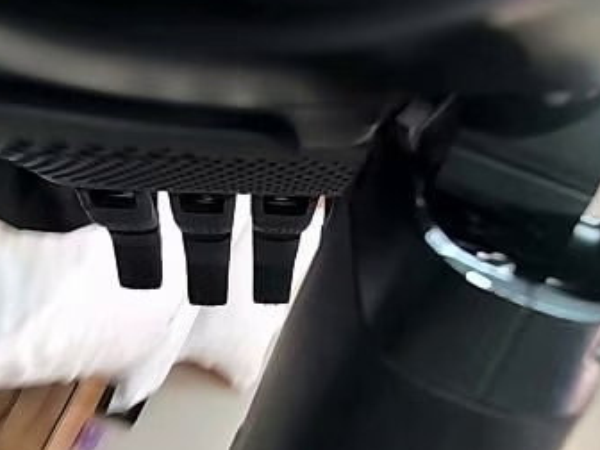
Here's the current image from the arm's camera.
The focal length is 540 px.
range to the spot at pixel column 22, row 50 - 5.6 cm.
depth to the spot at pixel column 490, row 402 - 6.7 cm.
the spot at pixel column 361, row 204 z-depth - 7.8 cm.
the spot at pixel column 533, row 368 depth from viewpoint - 6.7 cm.
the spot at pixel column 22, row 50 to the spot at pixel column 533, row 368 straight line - 6.8 cm.
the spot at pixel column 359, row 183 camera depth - 8.2 cm.
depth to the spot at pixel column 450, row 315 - 6.7 cm.
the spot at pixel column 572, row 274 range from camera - 7.4 cm.
